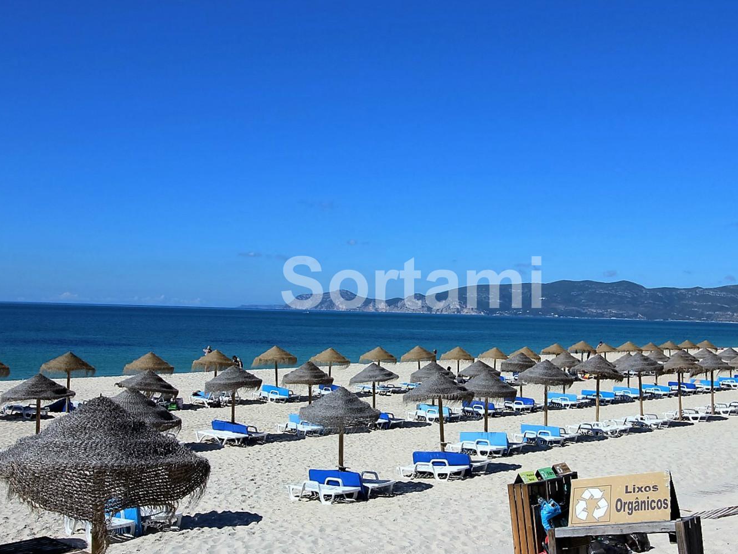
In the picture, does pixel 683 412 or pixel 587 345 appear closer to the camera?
pixel 683 412

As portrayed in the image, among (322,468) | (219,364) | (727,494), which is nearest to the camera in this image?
(727,494)

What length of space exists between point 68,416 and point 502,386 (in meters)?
12.2

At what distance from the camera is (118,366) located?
43635mm

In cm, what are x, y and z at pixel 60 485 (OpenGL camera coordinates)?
(-204, -138, -501)

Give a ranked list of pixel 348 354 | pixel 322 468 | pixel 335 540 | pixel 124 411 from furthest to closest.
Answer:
pixel 348 354, pixel 322 468, pixel 335 540, pixel 124 411

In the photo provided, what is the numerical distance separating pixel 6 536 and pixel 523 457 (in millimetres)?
9210

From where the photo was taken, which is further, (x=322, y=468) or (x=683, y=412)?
(x=683, y=412)

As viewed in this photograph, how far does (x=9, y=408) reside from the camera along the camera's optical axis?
20.7 metres

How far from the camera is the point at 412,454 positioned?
13.9 meters

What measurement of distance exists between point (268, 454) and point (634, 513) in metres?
12.3

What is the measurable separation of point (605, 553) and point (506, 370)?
1784 centimetres

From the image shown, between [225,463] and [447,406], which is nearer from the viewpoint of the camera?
[225,463]

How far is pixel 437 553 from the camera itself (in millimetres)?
8223

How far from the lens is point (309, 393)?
23134mm

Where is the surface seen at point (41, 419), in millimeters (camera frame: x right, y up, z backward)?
(-8316, -3653, -19370)

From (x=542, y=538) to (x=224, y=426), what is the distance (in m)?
10.4

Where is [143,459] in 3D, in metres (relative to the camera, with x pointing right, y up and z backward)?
(-1.52, -1.24, -5.11)

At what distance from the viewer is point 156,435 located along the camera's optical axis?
5.46 meters

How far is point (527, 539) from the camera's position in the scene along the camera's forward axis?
7.24 meters

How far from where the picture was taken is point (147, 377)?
59.4 ft

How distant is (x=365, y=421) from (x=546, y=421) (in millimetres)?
7625

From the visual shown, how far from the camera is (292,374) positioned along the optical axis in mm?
19583
